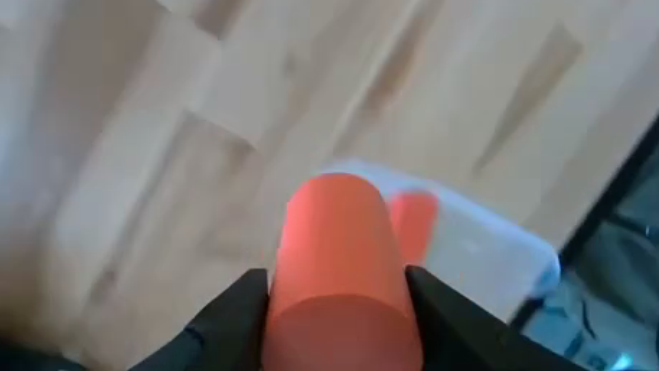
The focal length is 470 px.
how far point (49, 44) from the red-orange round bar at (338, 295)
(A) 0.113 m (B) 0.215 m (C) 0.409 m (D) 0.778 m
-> B
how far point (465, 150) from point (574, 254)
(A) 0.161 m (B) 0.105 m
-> A
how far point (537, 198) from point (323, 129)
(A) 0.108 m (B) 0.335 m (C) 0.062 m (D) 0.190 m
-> D
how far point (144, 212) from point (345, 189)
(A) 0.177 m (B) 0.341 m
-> A
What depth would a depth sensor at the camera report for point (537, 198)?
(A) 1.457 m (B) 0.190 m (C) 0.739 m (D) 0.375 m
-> D
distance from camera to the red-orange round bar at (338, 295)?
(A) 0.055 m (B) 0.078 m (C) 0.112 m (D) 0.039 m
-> B
